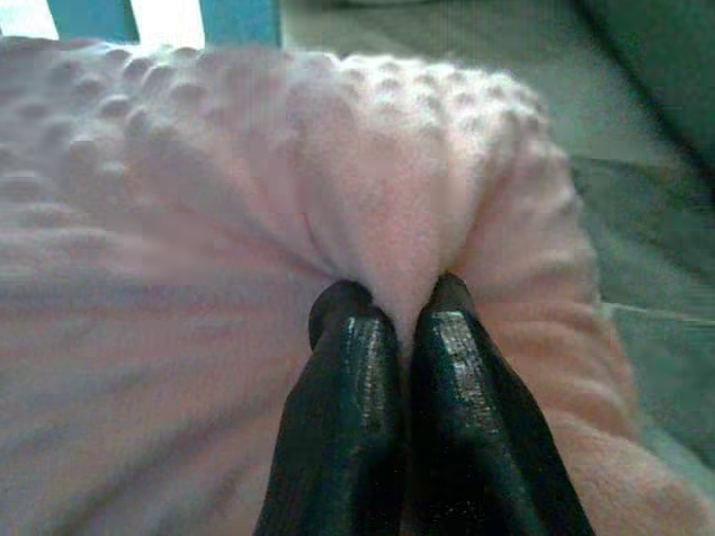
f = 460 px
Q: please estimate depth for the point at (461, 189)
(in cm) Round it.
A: 10 cm
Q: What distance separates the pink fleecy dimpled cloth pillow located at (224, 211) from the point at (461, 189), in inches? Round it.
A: 2 in
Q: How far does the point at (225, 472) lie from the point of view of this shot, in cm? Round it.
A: 9 cm
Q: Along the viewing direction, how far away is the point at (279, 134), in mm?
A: 113 mm
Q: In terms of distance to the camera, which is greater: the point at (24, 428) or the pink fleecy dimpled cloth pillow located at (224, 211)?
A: The pink fleecy dimpled cloth pillow located at (224, 211)
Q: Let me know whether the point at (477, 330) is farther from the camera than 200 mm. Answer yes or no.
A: No
